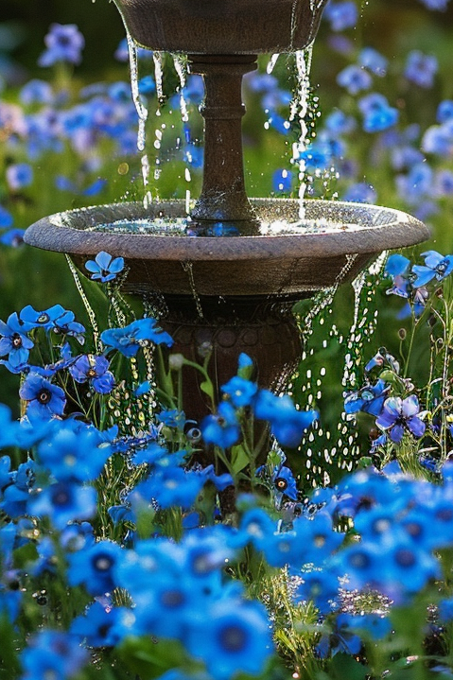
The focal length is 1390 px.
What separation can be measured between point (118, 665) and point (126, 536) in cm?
51

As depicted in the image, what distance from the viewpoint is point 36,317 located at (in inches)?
113

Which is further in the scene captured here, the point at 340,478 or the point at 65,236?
the point at 340,478

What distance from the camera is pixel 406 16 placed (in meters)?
7.68

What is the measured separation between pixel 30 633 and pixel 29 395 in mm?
531

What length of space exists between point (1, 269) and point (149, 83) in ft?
2.49

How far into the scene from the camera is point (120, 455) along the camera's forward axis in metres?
3.15

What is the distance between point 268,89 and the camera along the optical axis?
4.89m

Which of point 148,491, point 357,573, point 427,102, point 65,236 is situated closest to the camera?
point 357,573

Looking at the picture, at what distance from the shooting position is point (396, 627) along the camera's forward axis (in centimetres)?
198

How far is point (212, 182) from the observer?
3.32 m

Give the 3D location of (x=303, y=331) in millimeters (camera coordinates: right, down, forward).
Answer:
(214, -24, 3878)

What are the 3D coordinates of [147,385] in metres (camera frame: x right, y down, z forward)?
(-0.16, 0.09, 2.82)

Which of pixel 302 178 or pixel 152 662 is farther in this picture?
pixel 302 178

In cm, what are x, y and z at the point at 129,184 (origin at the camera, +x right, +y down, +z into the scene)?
(-34, -54, 485)

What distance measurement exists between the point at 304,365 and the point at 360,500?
1.55 meters

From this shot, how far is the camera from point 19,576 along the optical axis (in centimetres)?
234

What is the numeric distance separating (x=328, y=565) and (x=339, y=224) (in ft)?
5.44

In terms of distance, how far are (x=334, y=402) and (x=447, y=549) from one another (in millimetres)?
1564

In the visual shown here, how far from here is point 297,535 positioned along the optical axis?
2.03 m

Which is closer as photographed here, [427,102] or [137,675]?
[137,675]

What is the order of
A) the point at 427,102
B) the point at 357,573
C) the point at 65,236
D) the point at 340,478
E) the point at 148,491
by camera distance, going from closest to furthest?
the point at 357,573 < the point at 148,491 < the point at 65,236 < the point at 340,478 < the point at 427,102

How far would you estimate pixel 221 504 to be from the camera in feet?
10.6
